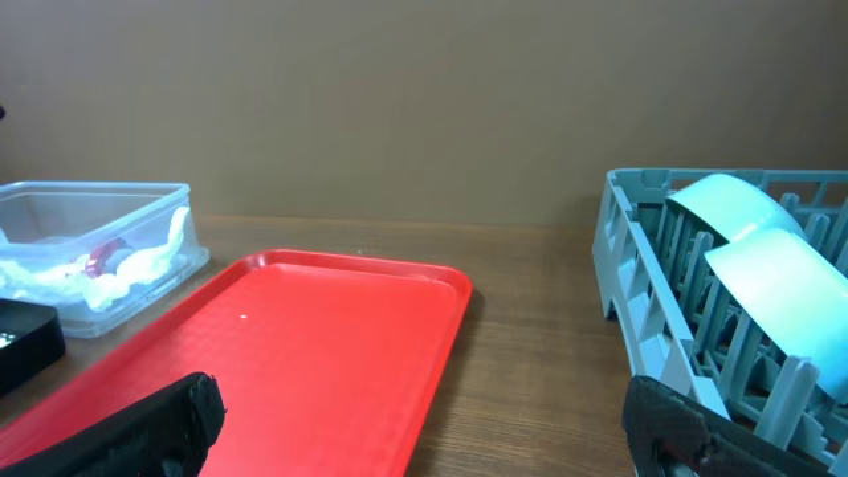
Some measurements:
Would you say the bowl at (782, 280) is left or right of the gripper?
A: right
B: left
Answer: A: right
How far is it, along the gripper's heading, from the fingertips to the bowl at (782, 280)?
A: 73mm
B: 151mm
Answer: B: 151mm
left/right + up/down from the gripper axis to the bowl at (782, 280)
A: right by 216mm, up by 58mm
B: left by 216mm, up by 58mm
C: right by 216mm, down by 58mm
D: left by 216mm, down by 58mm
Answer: C: right by 216mm, down by 58mm
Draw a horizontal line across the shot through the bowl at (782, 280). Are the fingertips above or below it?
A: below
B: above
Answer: A: below
